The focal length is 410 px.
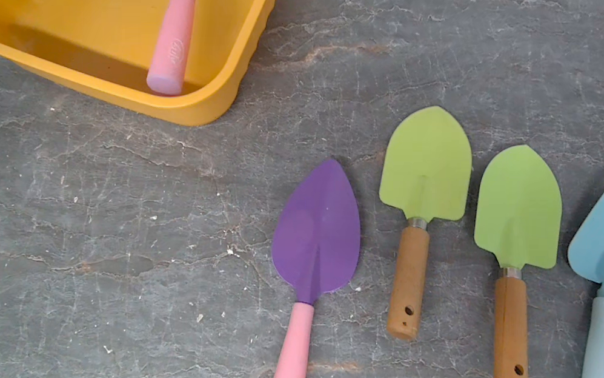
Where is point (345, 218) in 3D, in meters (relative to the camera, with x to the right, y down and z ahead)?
(0.036, 0.023, 0.338)

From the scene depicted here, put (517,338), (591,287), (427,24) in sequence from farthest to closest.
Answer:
(427,24), (591,287), (517,338)

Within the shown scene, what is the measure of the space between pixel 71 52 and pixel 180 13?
13.6cm

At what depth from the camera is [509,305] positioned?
0.307 meters

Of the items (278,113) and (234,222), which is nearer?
(234,222)

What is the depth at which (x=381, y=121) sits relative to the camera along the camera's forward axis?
37.5 centimetres

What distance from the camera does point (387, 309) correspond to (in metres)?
0.330

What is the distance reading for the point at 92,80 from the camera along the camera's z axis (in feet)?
1.014

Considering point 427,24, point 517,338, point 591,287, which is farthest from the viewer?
point 427,24

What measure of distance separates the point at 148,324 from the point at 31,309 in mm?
97

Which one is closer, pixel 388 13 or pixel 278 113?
pixel 278 113

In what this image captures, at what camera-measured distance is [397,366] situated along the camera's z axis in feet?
1.044

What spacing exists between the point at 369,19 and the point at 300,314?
0.882 ft

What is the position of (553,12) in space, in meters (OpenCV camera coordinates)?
(0.247, -0.161, 0.403)

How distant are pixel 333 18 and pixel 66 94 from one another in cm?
26.0

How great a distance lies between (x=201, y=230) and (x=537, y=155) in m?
0.301

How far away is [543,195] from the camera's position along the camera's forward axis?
1.145 ft

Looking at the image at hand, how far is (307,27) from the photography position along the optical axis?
1.316 ft

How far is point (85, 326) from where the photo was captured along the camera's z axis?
32.8 centimetres

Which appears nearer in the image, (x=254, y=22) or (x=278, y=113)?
(x=254, y=22)

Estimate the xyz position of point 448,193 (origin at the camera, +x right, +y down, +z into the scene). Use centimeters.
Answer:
(12.5, 0.4, 34.7)

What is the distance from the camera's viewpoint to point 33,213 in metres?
0.354

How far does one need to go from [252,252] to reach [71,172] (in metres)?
0.175
